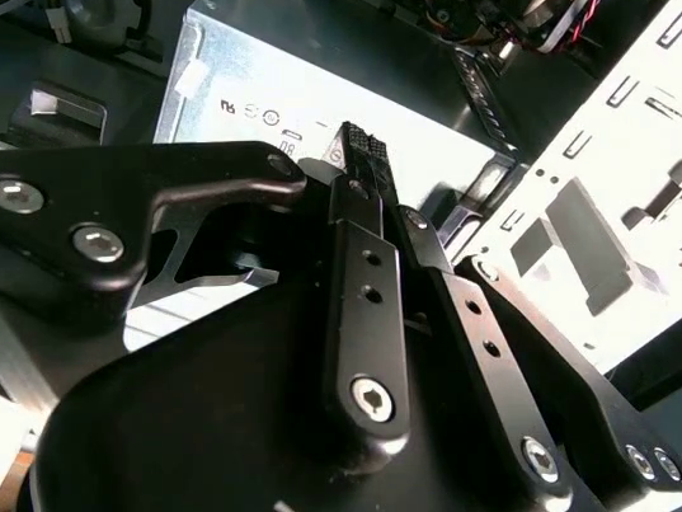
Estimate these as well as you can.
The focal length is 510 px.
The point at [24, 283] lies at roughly 6.9 cm from the camera.
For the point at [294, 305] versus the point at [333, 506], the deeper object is the point at [294, 305].
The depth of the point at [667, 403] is 186.2 cm.
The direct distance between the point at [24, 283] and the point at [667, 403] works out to 224.7 cm.
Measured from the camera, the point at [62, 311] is 7.2 cm away.
